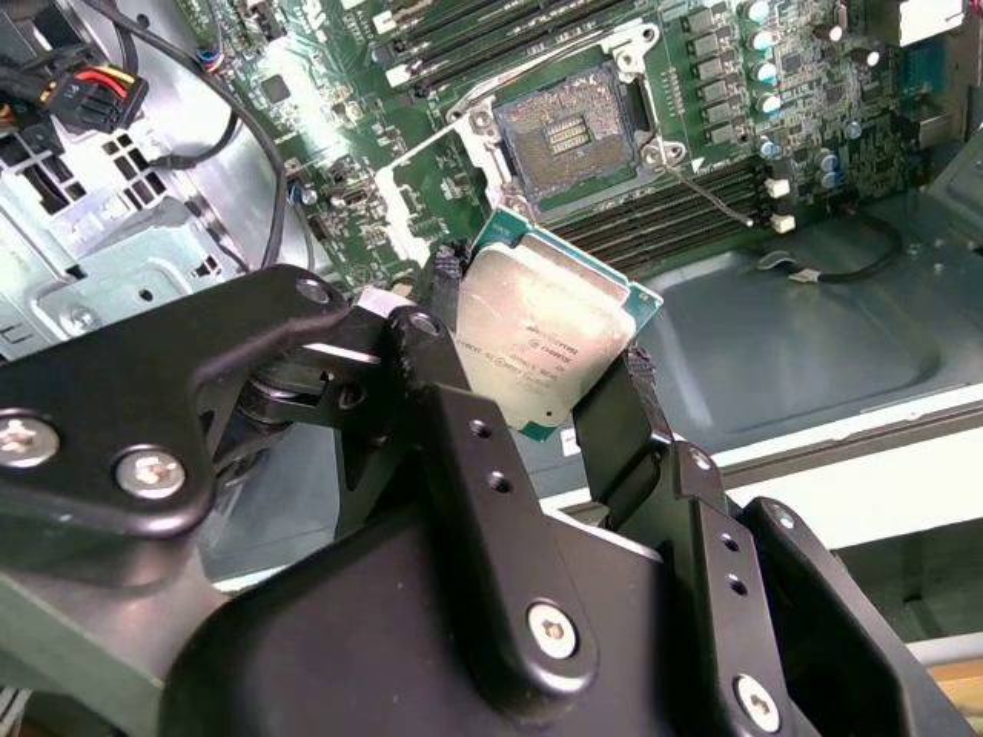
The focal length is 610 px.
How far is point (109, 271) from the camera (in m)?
0.253
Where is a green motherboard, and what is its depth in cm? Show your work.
Location: (650, 129)
Edge pixels: (280, 145), (916, 145)
Size in pixels = 916 - 280 = 636 px
Real size ≈ 30.7 cm
Distance from the camera = focal length * real size / size in pixels = 610 * 30.7 / 636 = 29.4 cm
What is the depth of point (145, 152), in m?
0.312
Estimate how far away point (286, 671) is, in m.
0.055
